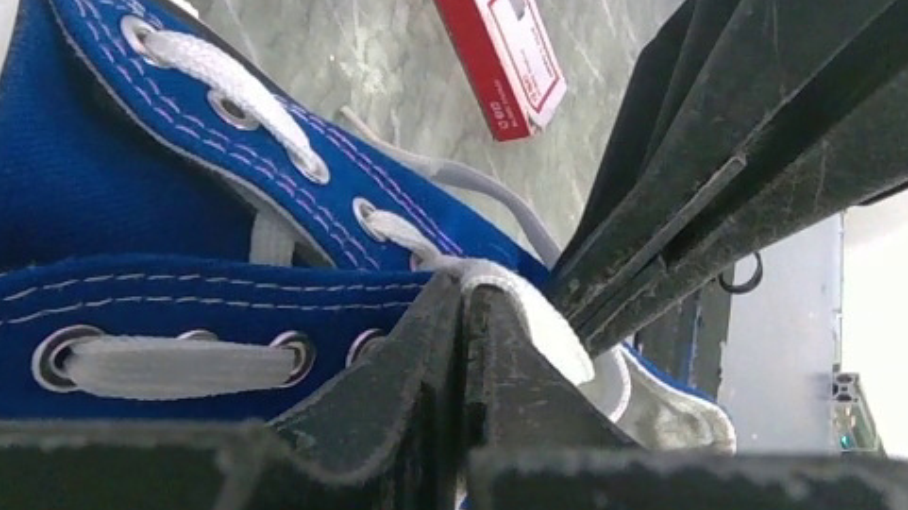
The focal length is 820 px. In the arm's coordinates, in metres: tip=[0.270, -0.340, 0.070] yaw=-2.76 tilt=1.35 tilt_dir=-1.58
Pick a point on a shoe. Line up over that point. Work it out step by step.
Shoe: pixel (48, 227)
Spot straight below the gripper: (471, 291)
Error right in the image ≈ -0.067 m
Error up in the image ≈ 0.002 m
Image right, in the arm's axes = (cos(yaw), sin(yaw)) = (cos(-2.76), sin(-2.76)) = (-0.928, -0.372)
Image up, in the arm's axes = (-sin(yaw), cos(yaw)) = (0.372, -0.928)
Move = error right × image right + error up × image up = -0.067 × (-0.928, -0.372) + 0.002 × (0.372, -0.928) = (0.063, 0.023) m
New position = tip + move = (0.270, -0.340) + (0.063, 0.023) = (0.333, -0.317) m
Distance to move = √(0.063² + 0.023²) = 0.067 m
Lined up already (within 0.02 m)? 0.067 ≥ 0.02, so no
